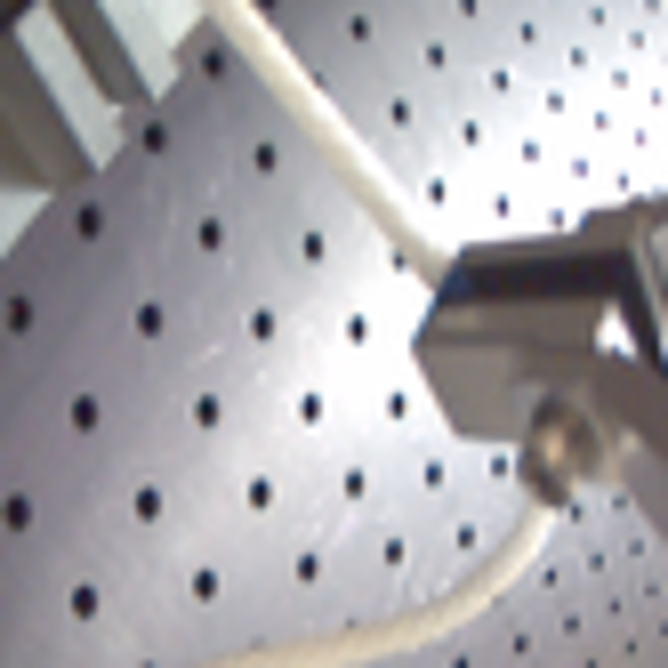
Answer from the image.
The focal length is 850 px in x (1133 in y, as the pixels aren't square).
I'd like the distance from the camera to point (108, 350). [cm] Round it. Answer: approx. 20 cm
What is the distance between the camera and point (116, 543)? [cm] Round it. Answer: approx. 20 cm
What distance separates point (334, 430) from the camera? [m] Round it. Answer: approx. 0.25 m
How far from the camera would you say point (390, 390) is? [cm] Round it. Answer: approx. 26 cm
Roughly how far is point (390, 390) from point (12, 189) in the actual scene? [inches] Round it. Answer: approx. 5 in
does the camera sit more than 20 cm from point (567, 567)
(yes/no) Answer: yes
